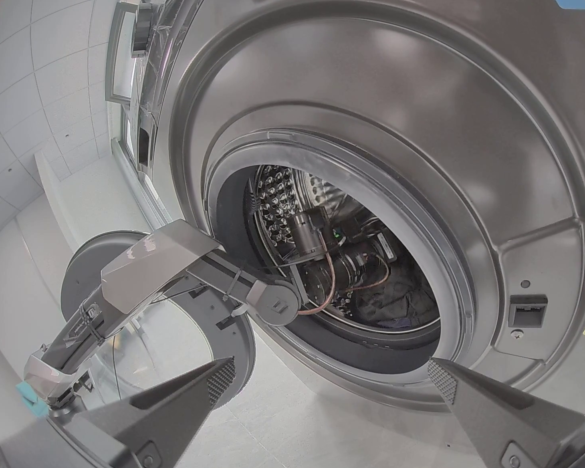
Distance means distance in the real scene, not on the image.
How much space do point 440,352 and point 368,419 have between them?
47.5 cm

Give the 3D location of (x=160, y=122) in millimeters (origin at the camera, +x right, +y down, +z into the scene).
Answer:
(-154, -129, 211)

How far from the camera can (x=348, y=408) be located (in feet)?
1.491

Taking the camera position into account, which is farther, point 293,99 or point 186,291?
point 186,291

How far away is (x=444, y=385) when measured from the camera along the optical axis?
0.208ft

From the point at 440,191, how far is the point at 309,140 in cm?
7.5

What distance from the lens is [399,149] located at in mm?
86

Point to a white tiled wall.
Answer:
(13, 68)

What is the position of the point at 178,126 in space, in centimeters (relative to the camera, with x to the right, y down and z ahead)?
(-12.1, -11.2, 19.7)

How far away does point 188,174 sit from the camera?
9.82 inches

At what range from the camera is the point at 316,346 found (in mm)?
313

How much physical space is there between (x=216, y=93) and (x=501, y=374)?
1.014 ft

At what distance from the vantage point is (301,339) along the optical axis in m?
0.325

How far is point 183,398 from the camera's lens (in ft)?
0.192

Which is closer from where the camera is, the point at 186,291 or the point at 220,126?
the point at 220,126

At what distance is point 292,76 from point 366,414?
2.092 ft

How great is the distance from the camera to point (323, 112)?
101 millimetres

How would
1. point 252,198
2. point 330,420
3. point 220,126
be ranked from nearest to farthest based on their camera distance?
point 220,126 < point 252,198 < point 330,420

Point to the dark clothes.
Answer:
(405, 301)
